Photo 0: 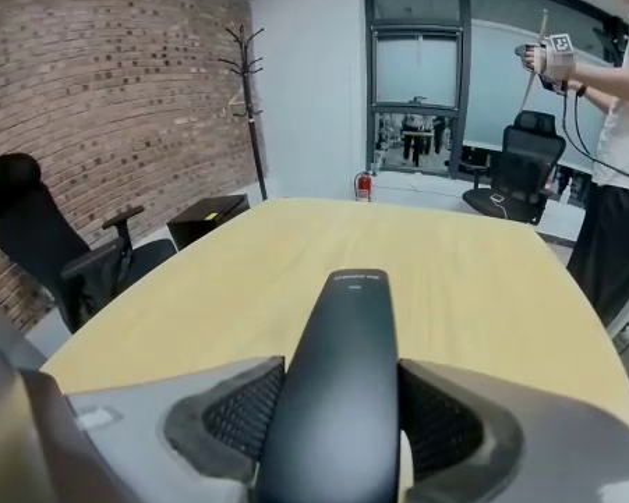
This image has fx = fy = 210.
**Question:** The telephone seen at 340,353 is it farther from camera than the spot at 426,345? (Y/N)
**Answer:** N.

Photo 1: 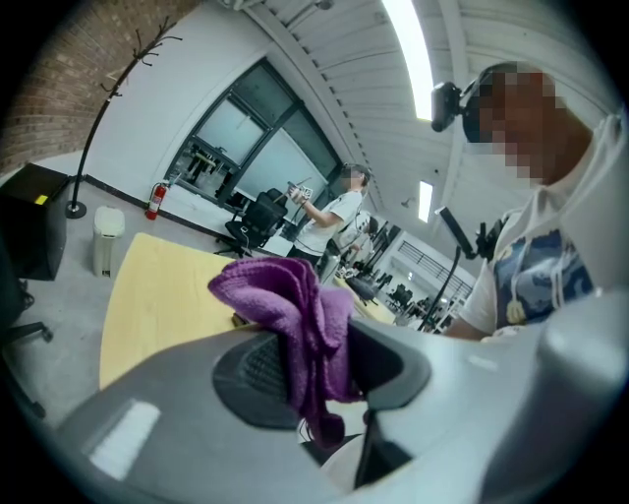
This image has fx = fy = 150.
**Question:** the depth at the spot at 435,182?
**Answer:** Roughly 186.5 centimeters.

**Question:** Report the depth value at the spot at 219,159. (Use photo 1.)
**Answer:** Roughly 166.9 centimeters.

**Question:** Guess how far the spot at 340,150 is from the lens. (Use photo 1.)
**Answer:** Roughly 258.5 centimeters.

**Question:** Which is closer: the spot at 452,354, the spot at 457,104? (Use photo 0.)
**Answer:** The spot at 452,354.

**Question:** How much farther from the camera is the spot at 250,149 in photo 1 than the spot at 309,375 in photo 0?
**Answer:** 176.5 centimeters.

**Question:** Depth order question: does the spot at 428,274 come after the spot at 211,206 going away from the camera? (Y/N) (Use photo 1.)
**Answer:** Y.

